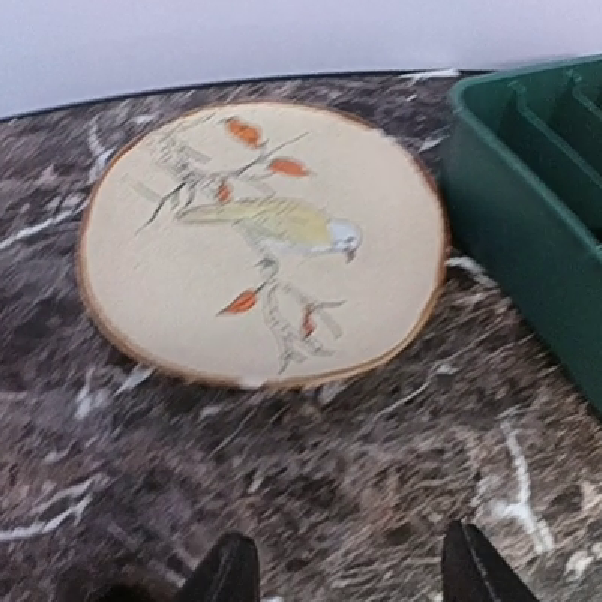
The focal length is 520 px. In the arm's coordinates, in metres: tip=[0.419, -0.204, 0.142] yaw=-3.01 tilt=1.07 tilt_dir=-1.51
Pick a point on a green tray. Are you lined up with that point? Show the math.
Green tray: pixel (539, 134)
Spot straight below the gripper: (309, 584)
Error right in the image ≈ 0.125 m
Error up in the image ≈ 0.223 m
Image right, in the arm's axes = (cos(yaw), sin(yaw)) = (cos(-3.01), sin(-3.01)) = (-0.991, -0.131)
Image up, in the arm's axes = (-sin(yaw), cos(yaw)) = (0.131, -0.991)
Move = error right · image right + error up · image up = 0.125 · (-0.991, -0.131) + 0.223 · (0.131, -0.991) = (-0.095, -0.237) m
Target = tip + move = (0.419, -0.204) + (-0.095, -0.237) = (0.324, -0.441) m
Length of the move = √((-0.095)² + (-0.237)²) = 0.255 m
Lined up (within 0.02 m)? 0.255 ≥ 0.02, so no
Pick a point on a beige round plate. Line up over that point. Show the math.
Beige round plate: pixel (263, 246)
Spot straight below the gripper: (309, 584)
Error right in the image ≈ -0.029 m
Error up in the image ≈ 0.167 m
Image right, in the arm's axes = (cos(yaw), sin(yaw)) = (cos(-3.01), sin(-3.01)) = (-0.991, -0.131)
Image up, in the arm's axes = (-sin(yaw), cos(yaw)) = (0.131, -0.991)
Move = error right · image right + error up · image up = -0.029 · (-0.991, -0.131) + 0.167 · (0.131, -0.991) = (0.051, -0.162) m
Target = tip + move = (0.419, -0.204) + (0.051, -0.162) = (0.470, -0.366) m
Length of the move = √(0.051² + (-0.162)²) = 0.170 m
Lined up before moving (within 0.02 m)? 0.170 ≥ 0.02, so no
